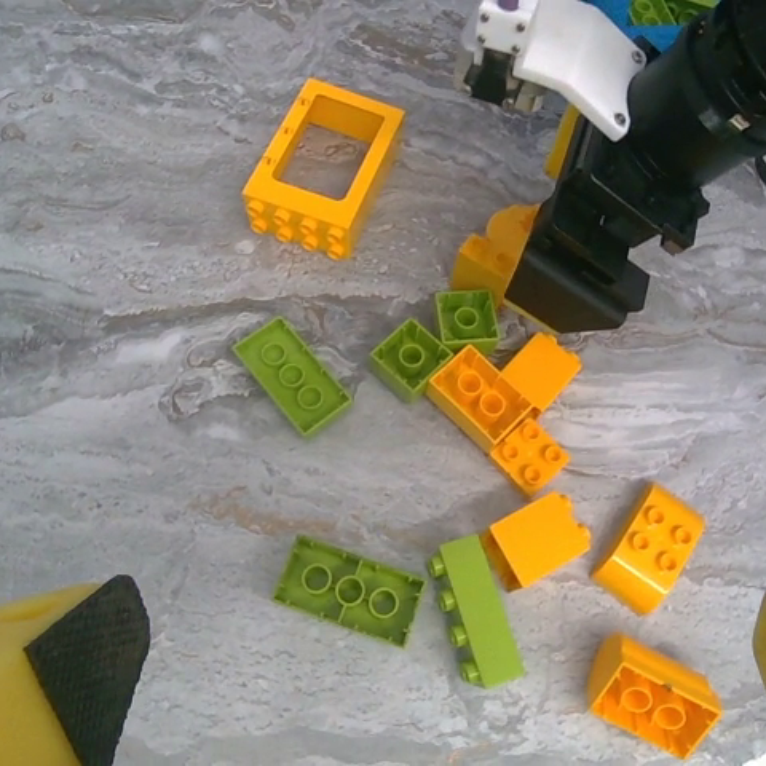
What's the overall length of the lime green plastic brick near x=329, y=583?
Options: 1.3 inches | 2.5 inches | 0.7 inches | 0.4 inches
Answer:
2.5 inches
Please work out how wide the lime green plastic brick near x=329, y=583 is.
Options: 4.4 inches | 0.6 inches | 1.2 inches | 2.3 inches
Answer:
1.2 inches
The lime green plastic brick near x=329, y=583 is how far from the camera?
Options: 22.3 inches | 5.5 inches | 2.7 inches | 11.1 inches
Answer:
11.1 inches
